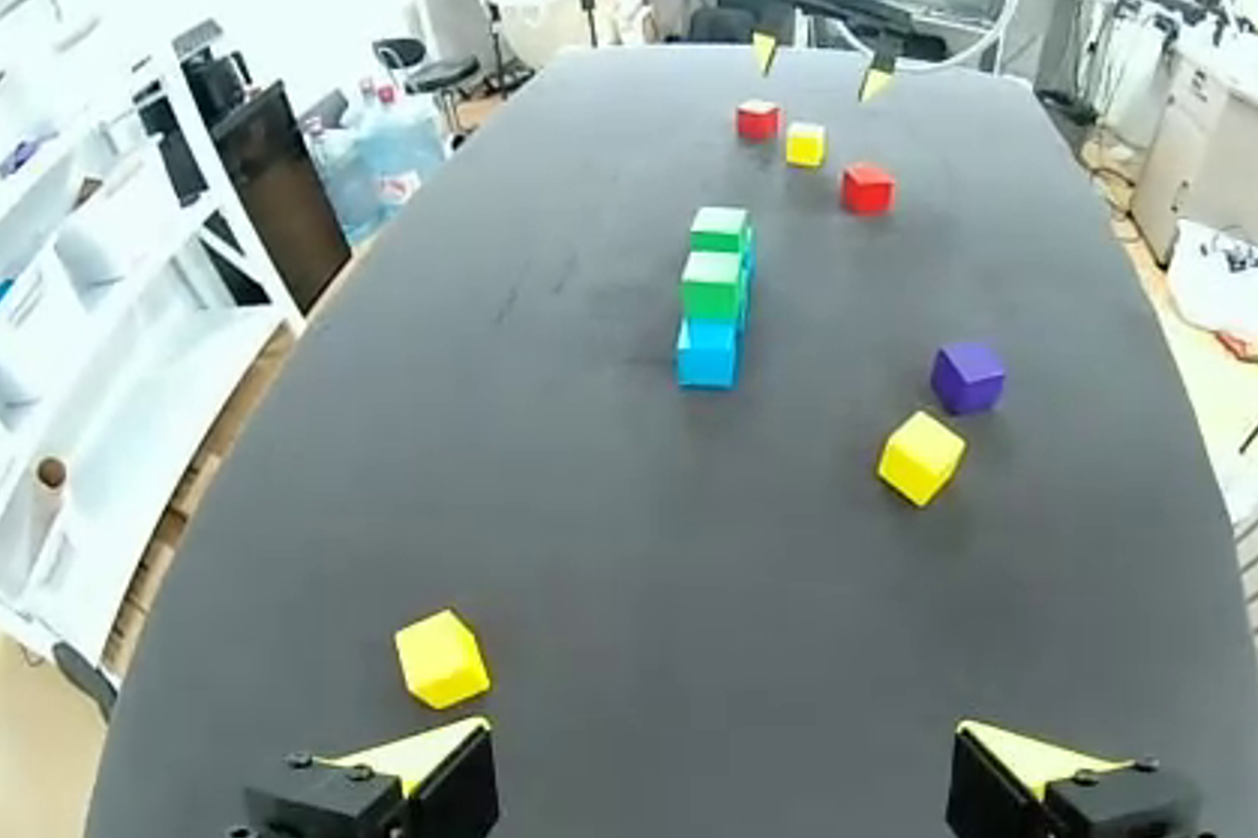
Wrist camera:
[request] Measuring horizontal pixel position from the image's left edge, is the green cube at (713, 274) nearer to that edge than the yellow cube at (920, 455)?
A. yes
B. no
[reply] A
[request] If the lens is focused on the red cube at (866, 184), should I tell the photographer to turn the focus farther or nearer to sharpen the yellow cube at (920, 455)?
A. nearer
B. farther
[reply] A
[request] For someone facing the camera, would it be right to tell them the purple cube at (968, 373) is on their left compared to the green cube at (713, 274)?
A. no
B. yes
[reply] B
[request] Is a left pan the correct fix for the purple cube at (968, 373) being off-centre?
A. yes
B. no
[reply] B
